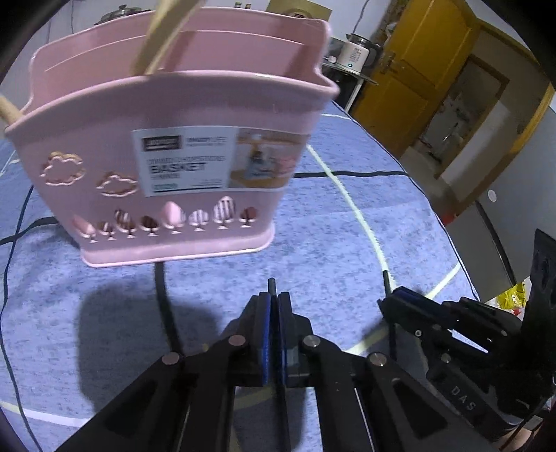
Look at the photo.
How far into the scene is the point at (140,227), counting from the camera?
99 millimetres

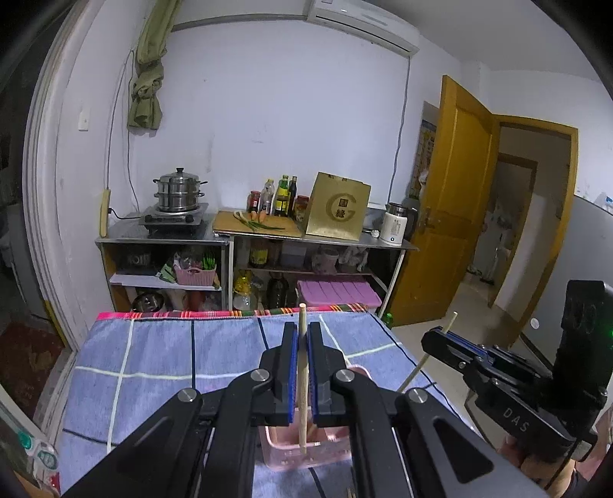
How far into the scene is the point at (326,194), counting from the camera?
1116 millimetres

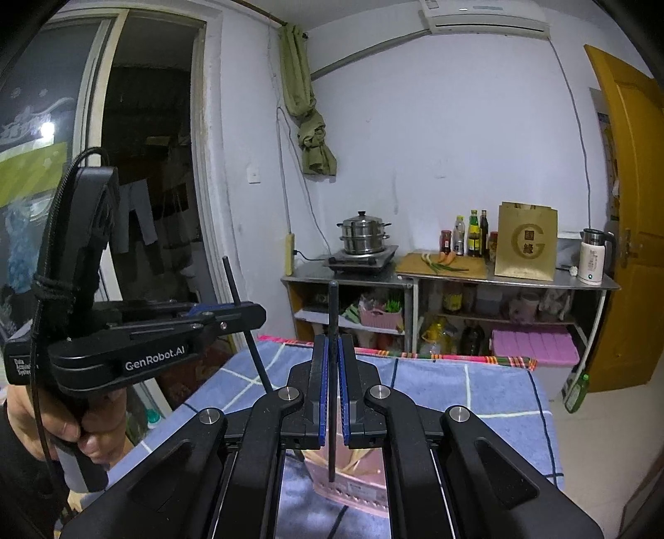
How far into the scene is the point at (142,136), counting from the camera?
1971 millimetres

